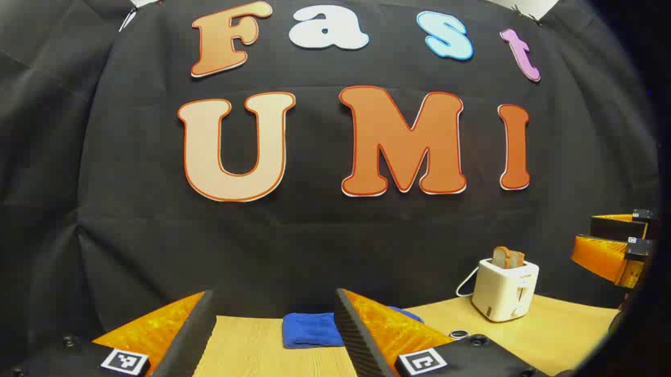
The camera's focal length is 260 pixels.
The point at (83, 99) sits 17.3 in from the camera.
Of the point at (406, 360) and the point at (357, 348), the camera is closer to the point at (406, 360).
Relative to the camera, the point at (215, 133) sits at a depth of 24.1 in.
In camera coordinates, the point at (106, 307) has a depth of 18.4 in.
